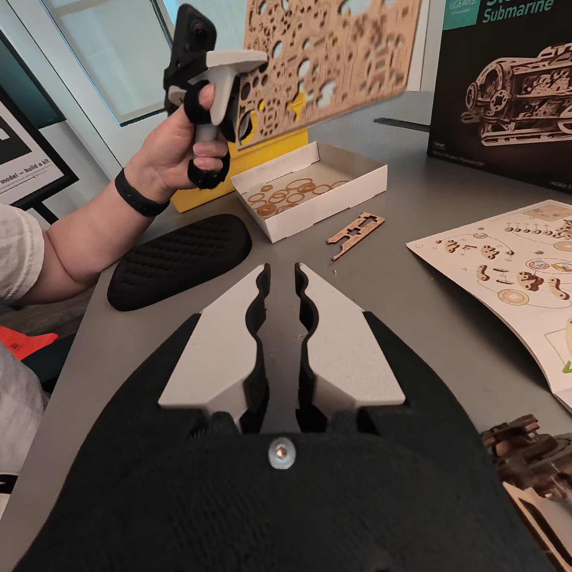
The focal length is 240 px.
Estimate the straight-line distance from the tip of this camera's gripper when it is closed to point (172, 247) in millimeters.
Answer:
221

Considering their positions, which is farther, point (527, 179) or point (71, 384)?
point (527, 179)

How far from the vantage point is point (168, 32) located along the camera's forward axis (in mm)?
1946

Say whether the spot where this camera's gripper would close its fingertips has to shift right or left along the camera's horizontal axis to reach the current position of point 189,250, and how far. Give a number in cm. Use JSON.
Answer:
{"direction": "left", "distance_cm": 11.8}

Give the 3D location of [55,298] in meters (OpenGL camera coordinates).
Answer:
(-0.341, -0.019, -0.354)

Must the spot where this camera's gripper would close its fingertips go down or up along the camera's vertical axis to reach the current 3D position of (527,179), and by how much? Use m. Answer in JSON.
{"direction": "up", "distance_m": 0.099}

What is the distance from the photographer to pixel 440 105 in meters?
0.300

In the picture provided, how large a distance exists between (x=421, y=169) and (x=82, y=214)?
1.562 ft

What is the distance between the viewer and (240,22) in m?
2.032

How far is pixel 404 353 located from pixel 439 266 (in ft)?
0.514

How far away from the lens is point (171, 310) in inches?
10.11

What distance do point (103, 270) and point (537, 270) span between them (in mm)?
497

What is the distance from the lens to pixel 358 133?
497 mm

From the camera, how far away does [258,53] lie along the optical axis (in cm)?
20.9

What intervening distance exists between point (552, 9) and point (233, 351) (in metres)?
0.344

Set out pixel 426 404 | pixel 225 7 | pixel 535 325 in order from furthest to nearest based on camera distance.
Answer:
pixel 225 7 > pixel 535 325 > pixel 426 404

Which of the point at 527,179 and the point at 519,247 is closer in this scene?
the point at 519,247

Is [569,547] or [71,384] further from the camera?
[71,384]

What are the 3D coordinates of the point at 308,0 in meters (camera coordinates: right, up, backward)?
(0.017, 0.215, -0.181)

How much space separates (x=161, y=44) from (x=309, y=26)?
274.0 centimetres

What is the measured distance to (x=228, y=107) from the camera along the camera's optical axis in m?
0.274

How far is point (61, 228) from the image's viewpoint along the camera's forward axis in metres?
0.338

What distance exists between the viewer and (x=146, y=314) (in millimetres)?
263

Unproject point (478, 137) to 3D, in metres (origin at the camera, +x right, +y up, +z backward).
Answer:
(0.222, 0.172, -0.277)

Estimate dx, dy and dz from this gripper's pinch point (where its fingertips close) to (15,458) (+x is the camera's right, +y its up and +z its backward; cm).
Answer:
(-22.5, -15.7, -4.7)

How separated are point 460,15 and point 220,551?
418 millimetres

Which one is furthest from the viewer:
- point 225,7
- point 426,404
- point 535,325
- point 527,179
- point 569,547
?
point 225,7
